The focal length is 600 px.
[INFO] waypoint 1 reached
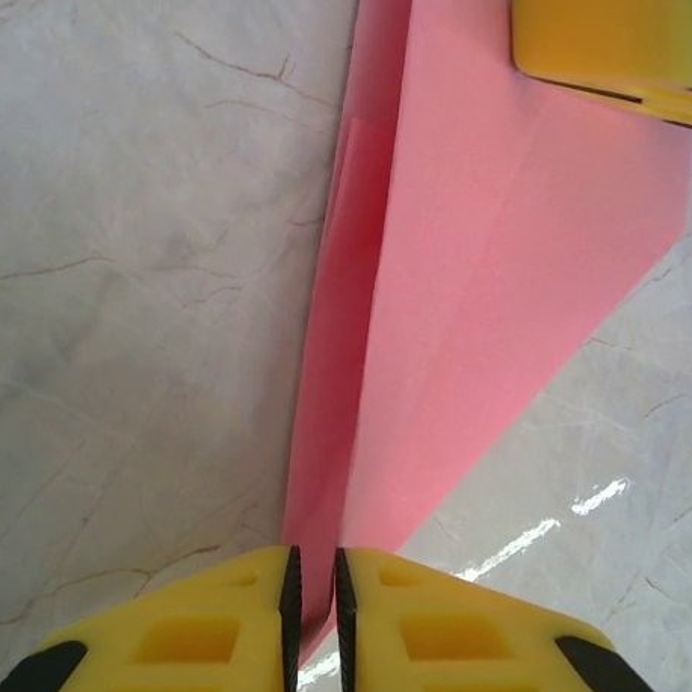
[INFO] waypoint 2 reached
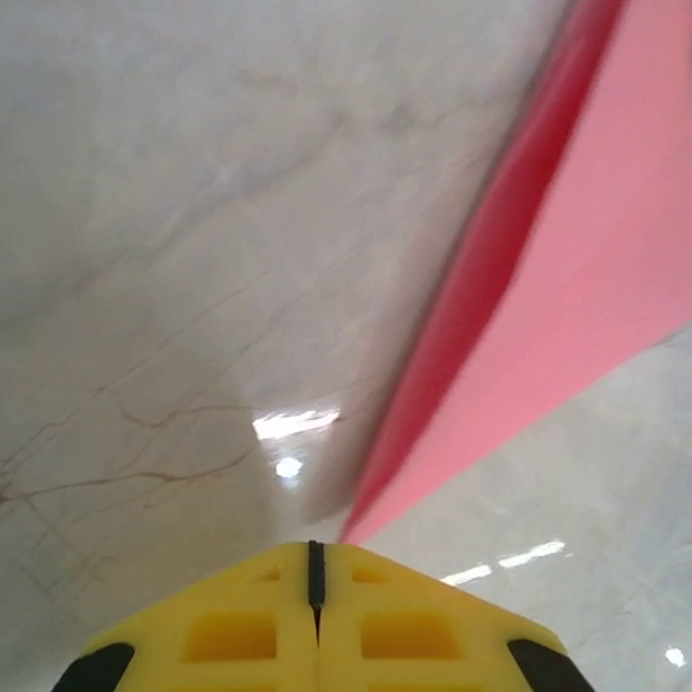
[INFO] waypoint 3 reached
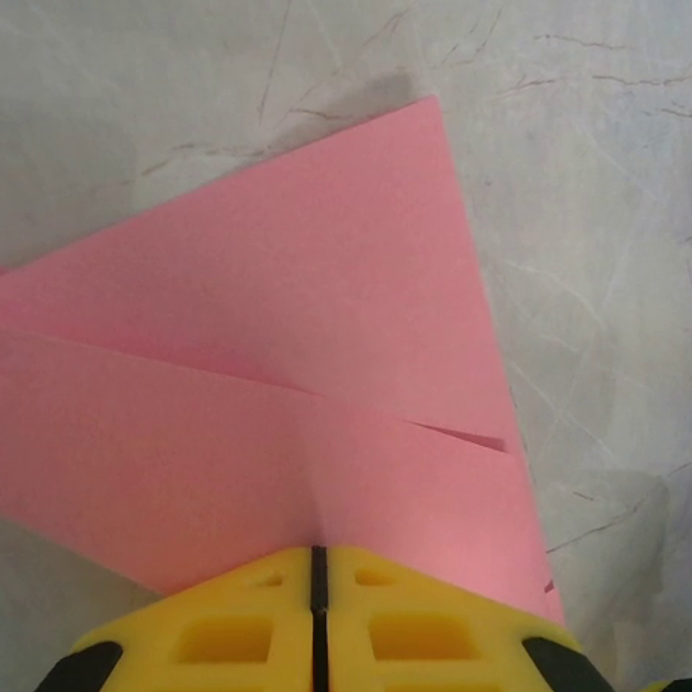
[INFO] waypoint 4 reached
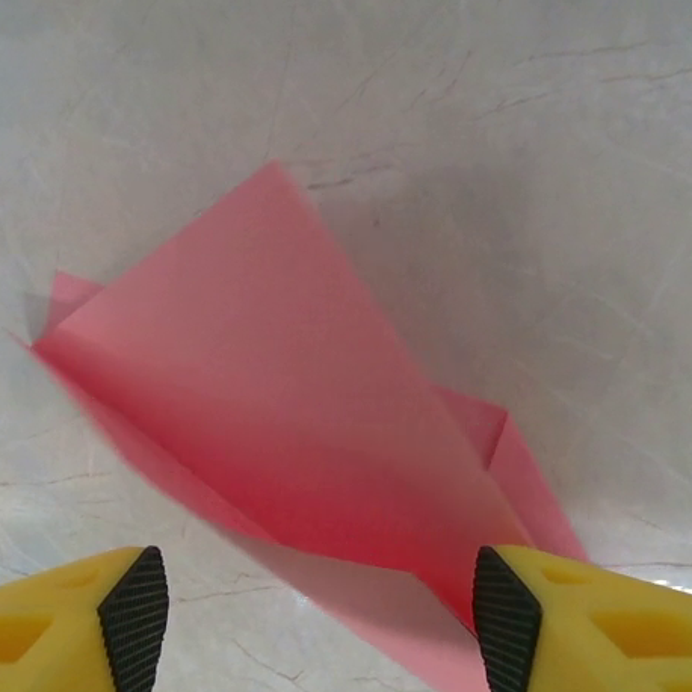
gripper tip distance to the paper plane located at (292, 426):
0.03 m
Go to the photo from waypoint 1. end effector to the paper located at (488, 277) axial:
0.04 m
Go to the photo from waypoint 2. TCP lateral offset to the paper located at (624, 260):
0.07 m to the right
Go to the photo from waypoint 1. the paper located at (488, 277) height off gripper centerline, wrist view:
0.03 m up
